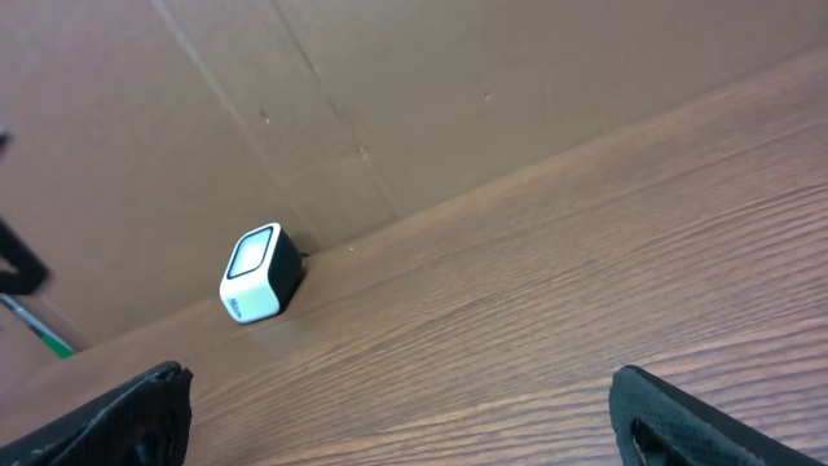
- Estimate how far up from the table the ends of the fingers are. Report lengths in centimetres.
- ~18.2 centimetres
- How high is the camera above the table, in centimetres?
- ~24.8 centimetres
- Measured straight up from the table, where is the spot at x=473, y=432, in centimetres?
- ~0.0 centimetres
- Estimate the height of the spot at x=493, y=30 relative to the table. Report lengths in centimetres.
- ~18.7 centimetres
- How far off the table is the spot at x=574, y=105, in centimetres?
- ~5.7 centimetres
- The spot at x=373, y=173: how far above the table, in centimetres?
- ~8.4 centimetres
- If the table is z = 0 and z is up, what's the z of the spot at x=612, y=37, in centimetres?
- ~11.7 centimetres
